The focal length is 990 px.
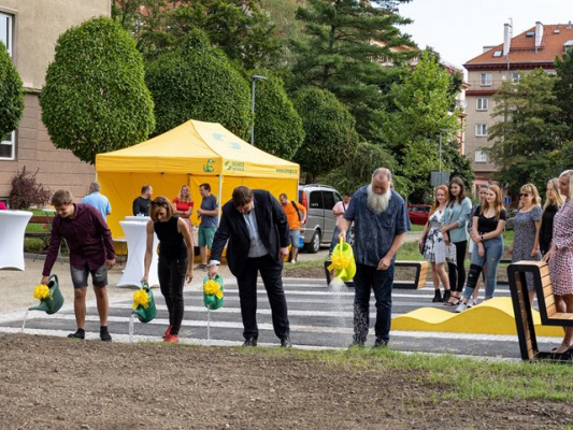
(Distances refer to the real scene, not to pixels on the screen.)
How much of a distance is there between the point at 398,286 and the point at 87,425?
38.2 ft

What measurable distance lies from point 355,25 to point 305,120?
11.2m

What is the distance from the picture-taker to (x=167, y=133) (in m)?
22.7

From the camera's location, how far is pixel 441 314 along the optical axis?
11.5 metres

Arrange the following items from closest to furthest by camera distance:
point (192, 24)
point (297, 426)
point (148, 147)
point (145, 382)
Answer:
point (297, 426) < point (145, 382) < point (148, 147) < point (192, 24)

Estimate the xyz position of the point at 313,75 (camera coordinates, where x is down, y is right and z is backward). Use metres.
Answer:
(-8.11, 1.57, -57.77)

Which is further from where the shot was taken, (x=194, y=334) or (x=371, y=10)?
(x=371, y=10)

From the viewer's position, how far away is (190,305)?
1414cm

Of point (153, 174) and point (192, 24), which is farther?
point (192, 24)

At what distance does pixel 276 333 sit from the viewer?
9859mm

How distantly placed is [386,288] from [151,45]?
49.7 metres

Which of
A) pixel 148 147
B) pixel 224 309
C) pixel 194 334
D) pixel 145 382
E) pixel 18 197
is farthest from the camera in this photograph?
pixel 18 197

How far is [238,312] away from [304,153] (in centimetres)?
3770

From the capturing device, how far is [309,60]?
57.1m

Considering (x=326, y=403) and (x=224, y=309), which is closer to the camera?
(x=326, y=403)

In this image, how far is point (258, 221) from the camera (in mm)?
9670

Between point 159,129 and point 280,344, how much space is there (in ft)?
73.8

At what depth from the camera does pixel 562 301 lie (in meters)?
9.28

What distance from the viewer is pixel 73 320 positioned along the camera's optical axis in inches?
481

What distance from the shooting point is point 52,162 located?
126ft

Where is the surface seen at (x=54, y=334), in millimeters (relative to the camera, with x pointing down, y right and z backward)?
(1313, -2544, -10834)

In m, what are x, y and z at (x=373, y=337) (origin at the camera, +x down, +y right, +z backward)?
(1.30, 0.93, -10.57)

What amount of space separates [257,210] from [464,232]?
4653 millimetres
